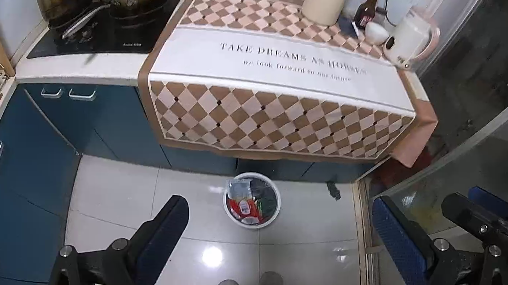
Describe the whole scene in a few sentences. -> A kitchen counter with dark blue cabinets is seen from above, partly covered by a cloth with a brown and pink diamond pattern and printed text. A black cooktop sits at the left end of the counter, and a white kettle-like container with a pink handle is at the right. On the pale tiled floor below is a round white bin with some trash in it, and black gripper parts show at the bottom corners.
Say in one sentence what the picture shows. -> The picture shows a kitchen with a cloth-covered counter, blue cabinets and a small white bin on a shiny tiled floor, viewed from above between two gripper jaws.
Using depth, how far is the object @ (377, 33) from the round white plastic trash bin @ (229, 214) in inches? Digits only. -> 38.2
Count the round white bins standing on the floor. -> There is one round white bin on the floor.
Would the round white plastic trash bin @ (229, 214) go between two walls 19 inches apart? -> yep
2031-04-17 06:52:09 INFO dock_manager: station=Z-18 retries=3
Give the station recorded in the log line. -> Z-18
